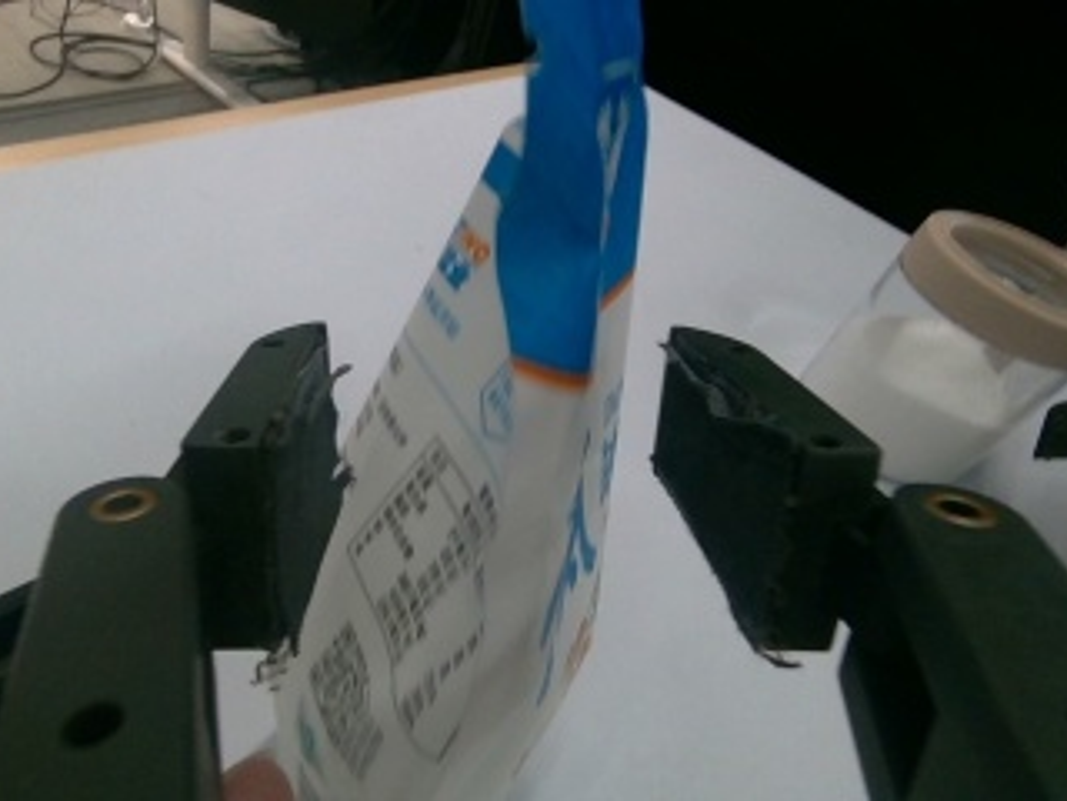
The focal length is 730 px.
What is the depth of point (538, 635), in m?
0.102
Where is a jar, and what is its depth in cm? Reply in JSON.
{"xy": [988, 318], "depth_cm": 25.9}
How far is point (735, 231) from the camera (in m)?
0.450
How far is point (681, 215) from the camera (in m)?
0.448
